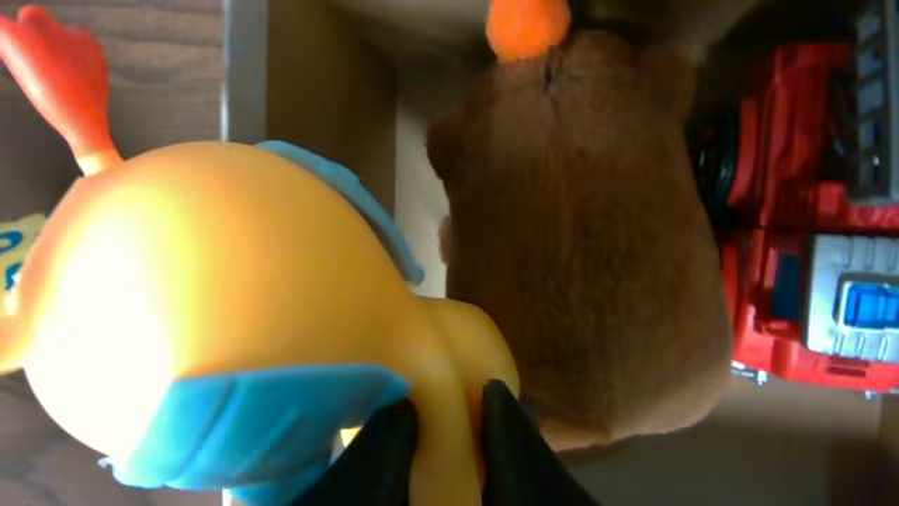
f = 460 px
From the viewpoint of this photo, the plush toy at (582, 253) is 11.2 centimetres away.
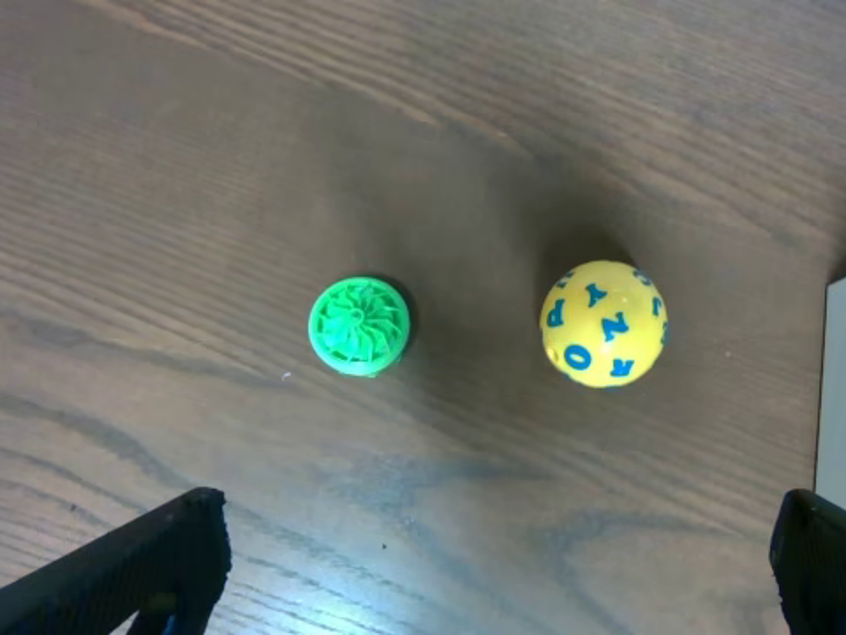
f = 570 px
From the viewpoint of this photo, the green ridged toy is 29.5 centimetres away.
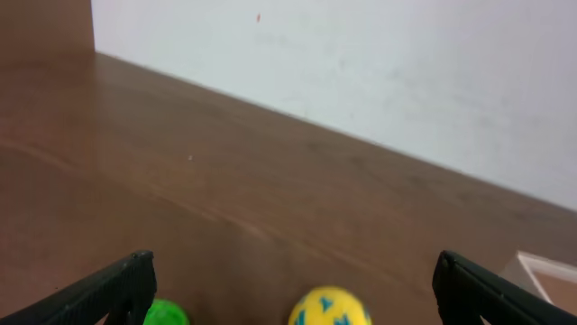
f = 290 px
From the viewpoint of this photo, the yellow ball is 20.3 centimetres away.
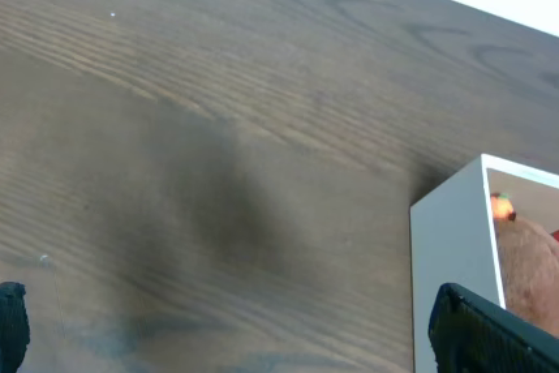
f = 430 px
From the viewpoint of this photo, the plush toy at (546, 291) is 30.8 centimetres away.
